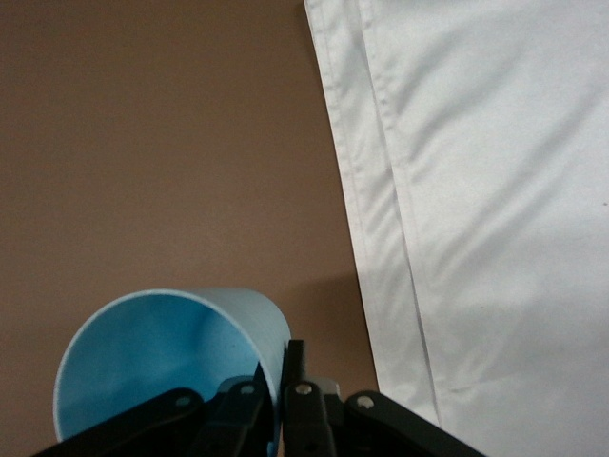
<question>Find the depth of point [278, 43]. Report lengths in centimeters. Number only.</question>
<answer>31.9</answer>
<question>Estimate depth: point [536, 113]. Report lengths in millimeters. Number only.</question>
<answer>297</answer>
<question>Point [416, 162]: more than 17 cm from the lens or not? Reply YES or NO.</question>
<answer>YES</answer>
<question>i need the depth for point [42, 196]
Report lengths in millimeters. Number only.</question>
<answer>333</answer>
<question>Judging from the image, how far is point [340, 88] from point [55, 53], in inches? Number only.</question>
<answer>10.4</answer>
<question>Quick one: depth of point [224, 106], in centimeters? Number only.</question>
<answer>32.2</answer>
